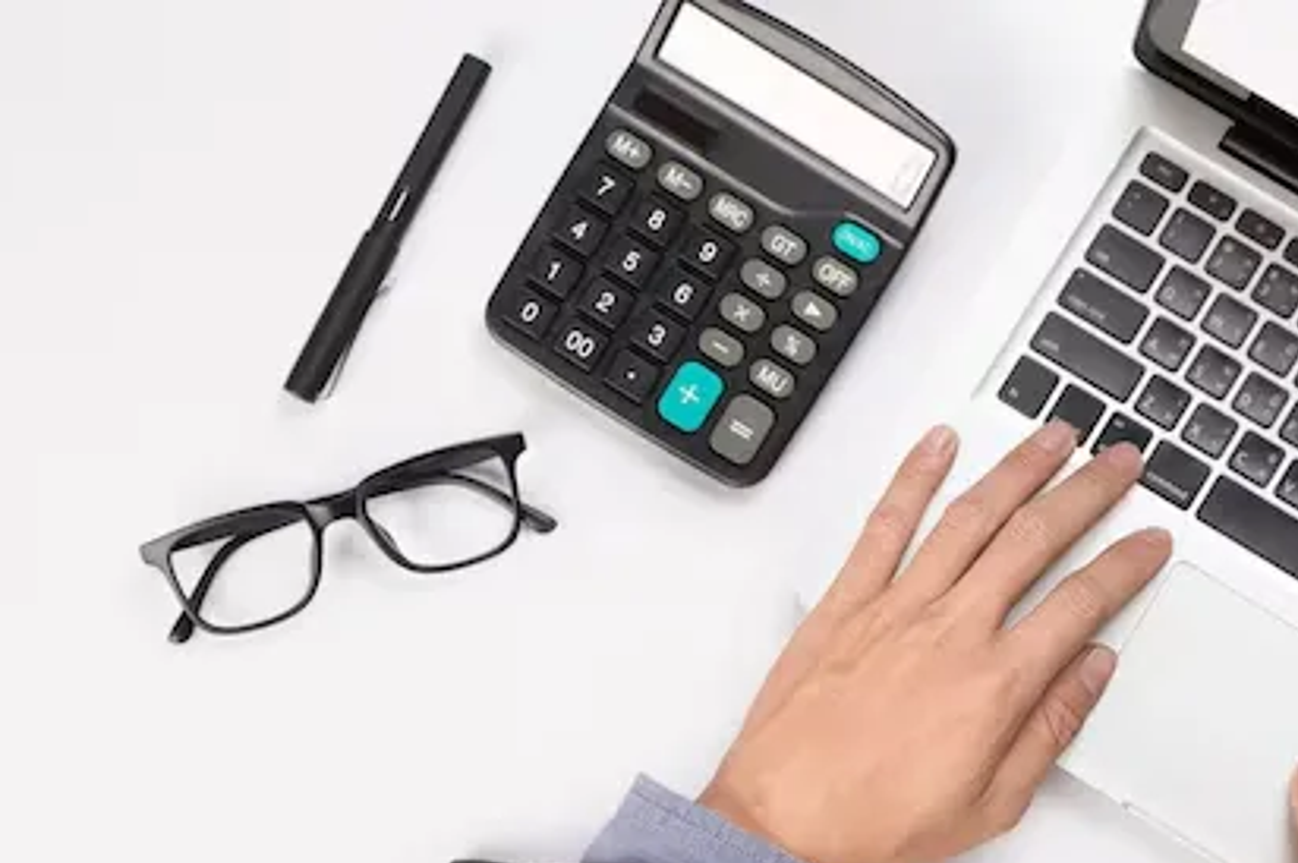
Could you tell me how long the black pen at (385,237) is in the real world? Roughly is fine.
14 centimeters
The eyeglasses at (385,505) — real length? Roughly is fine.
13 centimeters
is the black pen at (385,237) thinner than 2.8 centimeters across
yep
